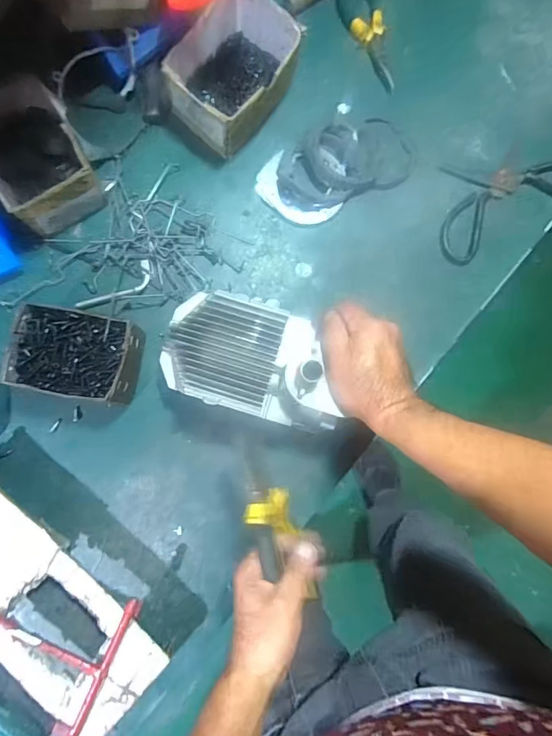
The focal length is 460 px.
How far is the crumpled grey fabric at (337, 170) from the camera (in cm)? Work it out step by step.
Edge pixels: (277, 186), (407, 143)
Actual span ≈ 18.3 cm
Span in pixels = sqrt((407 - 277)^2 + (186 - 143)^2) = 137 px
Distance from the camera = focal length * actual span / span in pixels = 460 * 18.3 / 137 = 61.4 cm
